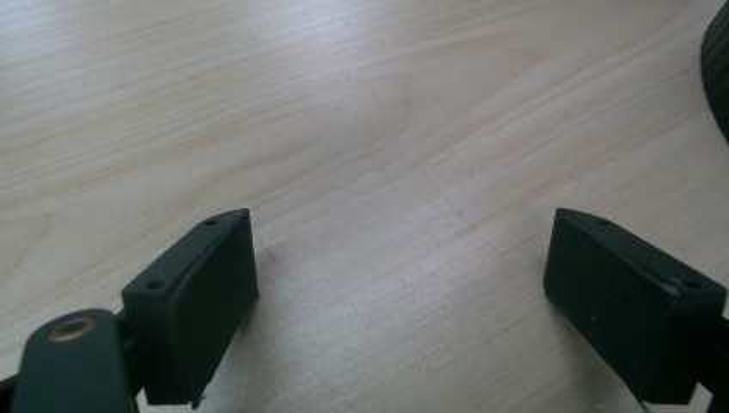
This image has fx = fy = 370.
The point at column 492, row 283 — depth, in centimeters?
10.2 cm
Camera distance of the point at column 551, row 245, in centimeters?
8.7 cm
I'd like the distance from the camera to the point at column 171, row 166. Report lengths in centimeters.
12.0 cm
The point at column 33, row 50 vs the point at column 337, row 226, which is nearer the lens?
the point at column 337, row 226
